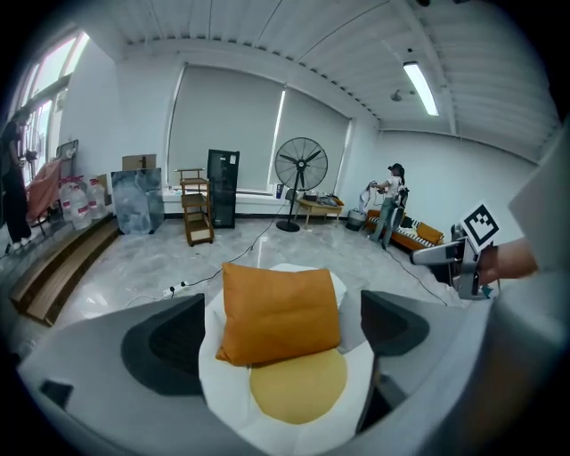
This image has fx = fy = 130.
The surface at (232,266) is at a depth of 19.7 inches.
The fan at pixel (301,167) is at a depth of 72.3 inches.
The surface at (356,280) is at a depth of 49.3 inches.
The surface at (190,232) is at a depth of 48.3 inches.
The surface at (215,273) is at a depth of 40.0 inches.
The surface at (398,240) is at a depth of 86.9 inches.
